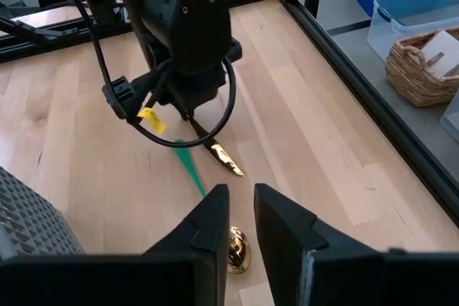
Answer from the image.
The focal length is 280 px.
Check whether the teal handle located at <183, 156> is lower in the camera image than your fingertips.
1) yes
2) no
2

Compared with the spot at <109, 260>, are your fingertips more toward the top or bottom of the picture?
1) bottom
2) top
2

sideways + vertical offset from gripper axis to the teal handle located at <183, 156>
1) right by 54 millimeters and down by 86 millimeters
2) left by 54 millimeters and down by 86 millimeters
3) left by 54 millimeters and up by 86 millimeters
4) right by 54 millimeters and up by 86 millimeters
2

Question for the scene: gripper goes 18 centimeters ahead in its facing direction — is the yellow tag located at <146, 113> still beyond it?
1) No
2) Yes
2

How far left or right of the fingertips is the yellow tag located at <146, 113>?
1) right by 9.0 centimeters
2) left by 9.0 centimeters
2

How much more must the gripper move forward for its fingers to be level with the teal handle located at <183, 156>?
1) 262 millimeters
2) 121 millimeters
1

